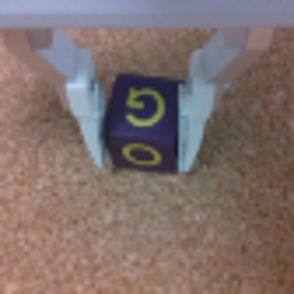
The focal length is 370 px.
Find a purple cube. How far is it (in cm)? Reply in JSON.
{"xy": [141, 120], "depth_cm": 17.5}
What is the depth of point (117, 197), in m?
0.190
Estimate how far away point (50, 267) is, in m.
0.176
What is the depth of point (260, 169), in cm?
19.3
